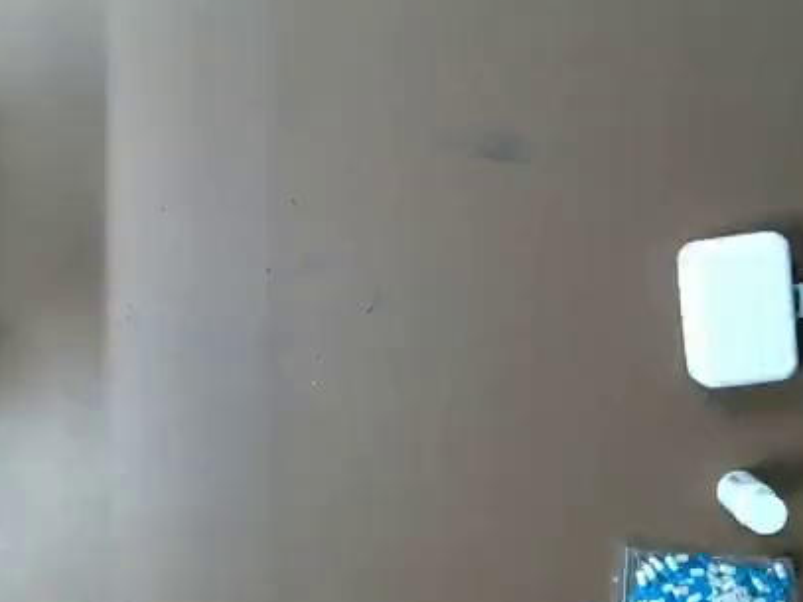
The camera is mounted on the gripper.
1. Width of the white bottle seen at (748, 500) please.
3.4 cm
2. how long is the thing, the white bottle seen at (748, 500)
5.7 cm
